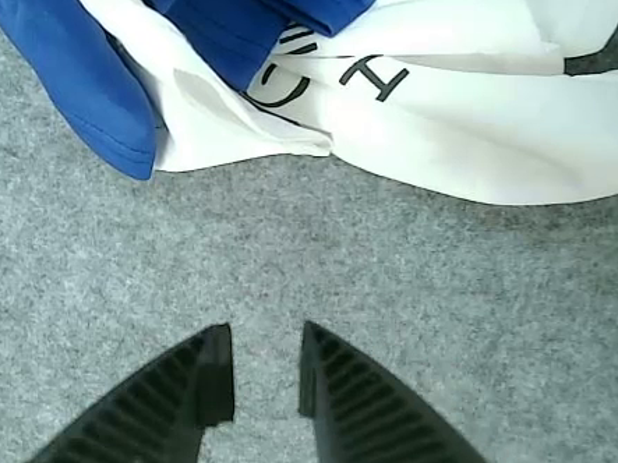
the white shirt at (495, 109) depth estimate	7.8 inches
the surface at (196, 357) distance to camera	4.7 inches
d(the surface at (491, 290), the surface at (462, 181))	2.0 inches
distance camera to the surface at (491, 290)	9.7 inches
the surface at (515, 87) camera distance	7.7 inches
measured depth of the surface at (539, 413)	9.9 inches
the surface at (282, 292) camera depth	10.1 inches
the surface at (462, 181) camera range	8.8 inches
